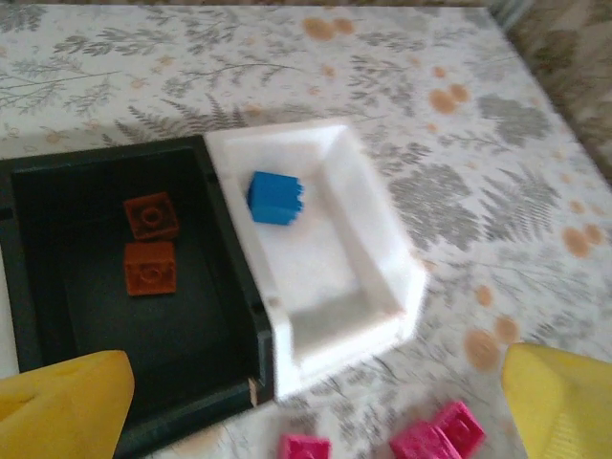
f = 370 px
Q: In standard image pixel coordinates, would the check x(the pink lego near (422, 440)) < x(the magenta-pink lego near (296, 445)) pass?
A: no
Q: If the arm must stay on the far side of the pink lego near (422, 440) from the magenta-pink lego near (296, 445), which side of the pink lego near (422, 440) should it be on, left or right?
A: right
